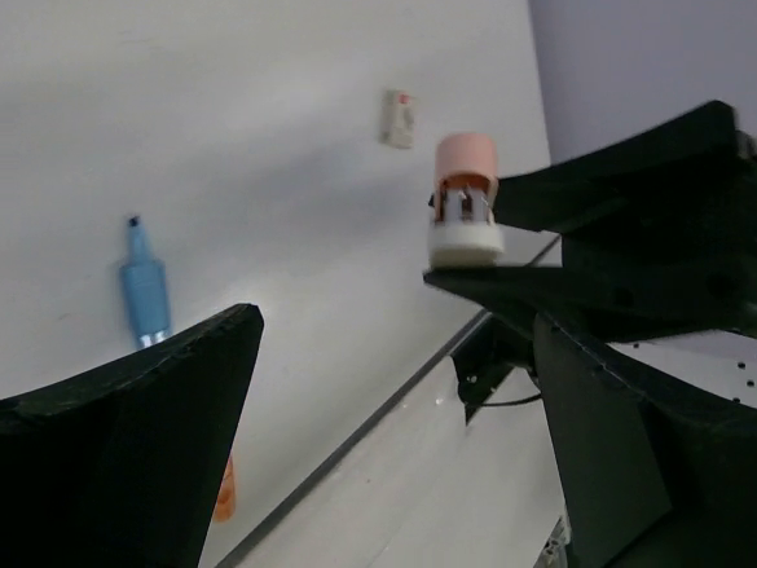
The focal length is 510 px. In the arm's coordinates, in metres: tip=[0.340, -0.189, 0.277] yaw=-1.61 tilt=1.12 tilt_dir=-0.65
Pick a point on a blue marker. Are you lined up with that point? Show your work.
Blue marker: pixel (142, 276)
Where the gripper would land if lowered straight down: (89, 270)
Gap right in the picture: about 0.028 m
Gap up in the picture: about -0.004 m
Picture right, in the arm's axes = (cos(yaw), sin(yaw)) = (cos(-1.61), sin(-1.61)) = (-0.039, -0.999)
Picture up, in the arm's axes = (-sin(yaw), cos(yaw)) = (0.999, -0.039)
Move = gap right * picture right + gap up * picture up = 0.028 * (-0.039, -0.999) + (-0.004) * (0.999, -0.039) = (-0.005, -0.028) m
Target = tip + move = (0.340, -0.189) + (-0.005, -0.028) = (0.335, -0.217) m
Length of the move = sqrt((-0.005)^2 + (-0.028)^2) = 0.028 m
Lined up (within 0.02 m)? 0.028 >= 0.02, so no
